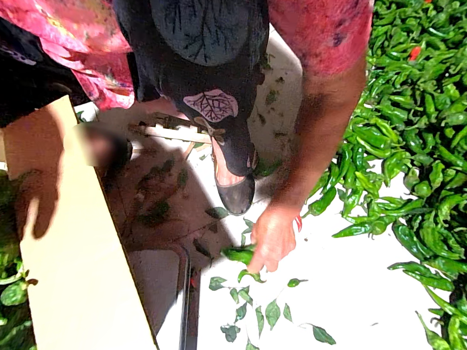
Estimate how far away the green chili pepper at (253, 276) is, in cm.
47.6
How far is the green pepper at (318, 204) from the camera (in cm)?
53.0
